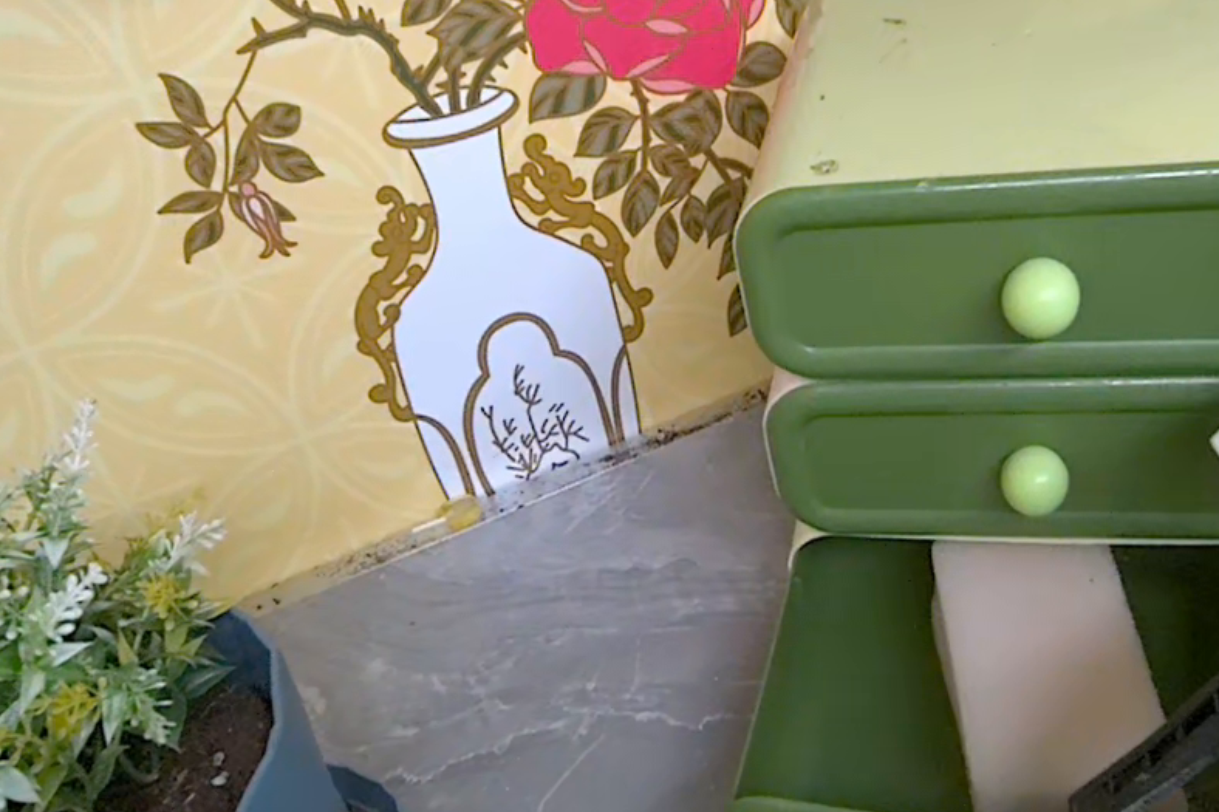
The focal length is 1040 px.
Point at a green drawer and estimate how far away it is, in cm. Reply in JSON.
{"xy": [884, 457], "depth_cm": 35.8}
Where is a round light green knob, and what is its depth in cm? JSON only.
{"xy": [1038, 288], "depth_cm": 30.4}
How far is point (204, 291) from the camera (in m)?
0.502
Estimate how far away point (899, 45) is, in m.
0.385
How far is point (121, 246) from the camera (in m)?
0.478
